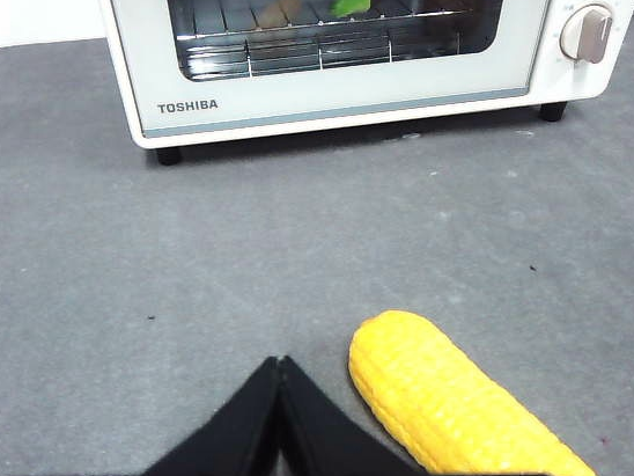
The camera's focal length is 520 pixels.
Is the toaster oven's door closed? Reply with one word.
Yes
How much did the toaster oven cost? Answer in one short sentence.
The photo doesn't show what the toaster oven cost, so I can't tell.
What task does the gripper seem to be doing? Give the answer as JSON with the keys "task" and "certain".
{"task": "reaching toward a yellow corn cob, perhaps to pick it up", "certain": false}
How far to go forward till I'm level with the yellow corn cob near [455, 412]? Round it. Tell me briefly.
2 in forward.
